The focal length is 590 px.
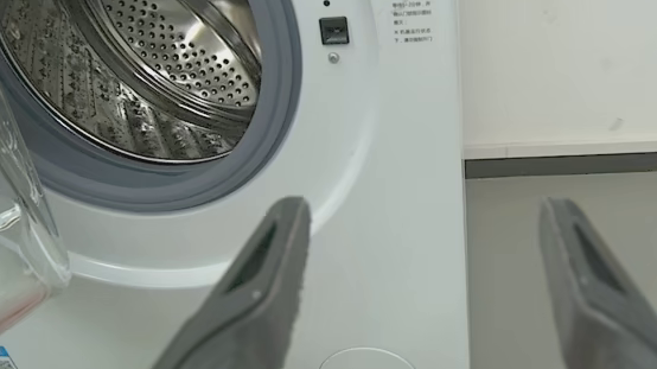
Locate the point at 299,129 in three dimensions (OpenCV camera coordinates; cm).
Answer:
(-2.6, -4.9, 53.2)

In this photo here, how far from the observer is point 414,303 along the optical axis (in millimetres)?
588

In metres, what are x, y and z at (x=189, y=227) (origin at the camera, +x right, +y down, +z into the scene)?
(-0.138, 0.043, 0.610)

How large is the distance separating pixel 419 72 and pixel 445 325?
0.907 ft

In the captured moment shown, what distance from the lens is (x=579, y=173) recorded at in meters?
1.116

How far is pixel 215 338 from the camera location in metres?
0.084

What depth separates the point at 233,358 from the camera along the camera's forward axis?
8.3 centimetres

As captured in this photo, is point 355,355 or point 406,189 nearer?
point 406,189

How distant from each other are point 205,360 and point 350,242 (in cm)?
48.3

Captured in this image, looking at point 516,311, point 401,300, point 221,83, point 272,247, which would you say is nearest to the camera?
point 272,247

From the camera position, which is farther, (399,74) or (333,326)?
(333,326)

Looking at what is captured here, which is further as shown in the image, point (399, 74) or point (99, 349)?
point (99, 349)

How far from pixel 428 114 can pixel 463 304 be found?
0.213 m

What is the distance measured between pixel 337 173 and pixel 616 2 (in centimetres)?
69.3

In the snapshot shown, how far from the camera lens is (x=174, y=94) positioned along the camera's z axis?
947 millimetres

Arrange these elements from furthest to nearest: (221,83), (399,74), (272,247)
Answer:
1. (221,83)
2. (399,74)
3. (272,247)

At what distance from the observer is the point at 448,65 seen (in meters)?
0.445

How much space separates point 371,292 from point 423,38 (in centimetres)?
26.6

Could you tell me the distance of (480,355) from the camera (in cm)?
78.3

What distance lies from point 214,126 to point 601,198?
0.702m

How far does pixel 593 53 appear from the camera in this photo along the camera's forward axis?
990 mm

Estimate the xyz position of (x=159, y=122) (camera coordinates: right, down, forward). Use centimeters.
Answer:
(-24.5, -9.0, 89.3)

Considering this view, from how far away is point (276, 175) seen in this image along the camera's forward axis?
56.0 centimetres
